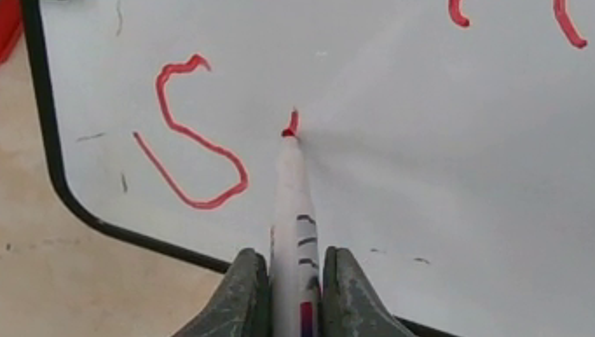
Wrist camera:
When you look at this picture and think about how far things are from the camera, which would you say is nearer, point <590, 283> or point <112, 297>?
point <590, 283>

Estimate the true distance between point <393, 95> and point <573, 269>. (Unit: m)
0.068 metres

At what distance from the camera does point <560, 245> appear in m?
0.194 metres

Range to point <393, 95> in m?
0.183 metres

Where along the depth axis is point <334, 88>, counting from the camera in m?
0.189 metres

